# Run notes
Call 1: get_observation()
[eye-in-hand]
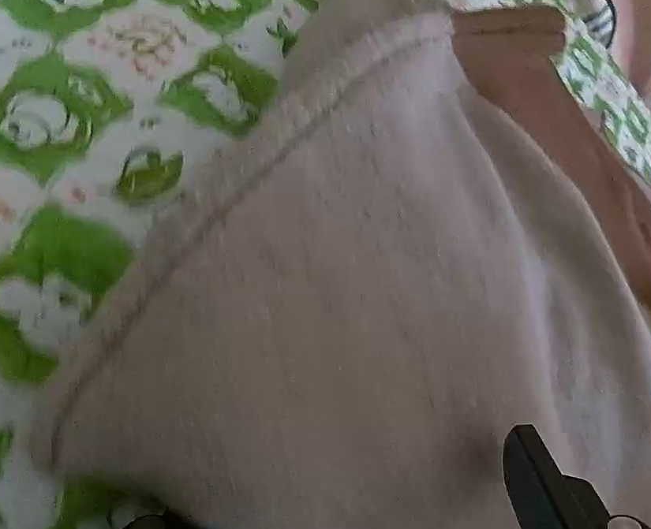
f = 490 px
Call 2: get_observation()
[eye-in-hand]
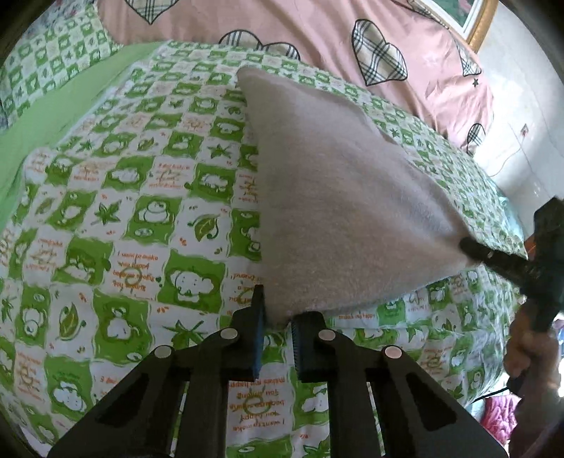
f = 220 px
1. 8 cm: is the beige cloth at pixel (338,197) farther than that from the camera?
Yes.
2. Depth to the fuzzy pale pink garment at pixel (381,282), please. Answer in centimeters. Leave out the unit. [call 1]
12.9
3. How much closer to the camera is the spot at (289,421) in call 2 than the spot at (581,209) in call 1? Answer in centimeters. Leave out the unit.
8.8
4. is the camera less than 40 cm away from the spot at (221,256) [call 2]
Yes.
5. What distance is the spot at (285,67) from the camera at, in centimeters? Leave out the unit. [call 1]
18.0
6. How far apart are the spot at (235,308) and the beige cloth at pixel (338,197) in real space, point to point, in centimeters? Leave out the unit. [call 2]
9.7
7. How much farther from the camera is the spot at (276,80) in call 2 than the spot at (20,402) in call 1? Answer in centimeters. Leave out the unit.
13.2
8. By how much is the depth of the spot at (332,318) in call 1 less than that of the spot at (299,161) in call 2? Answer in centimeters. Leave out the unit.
2.0
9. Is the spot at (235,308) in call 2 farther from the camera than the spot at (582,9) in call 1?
No.
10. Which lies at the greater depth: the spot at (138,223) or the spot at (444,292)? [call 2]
spot at (444,292)
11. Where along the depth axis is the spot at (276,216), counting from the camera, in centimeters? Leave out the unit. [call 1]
12.6
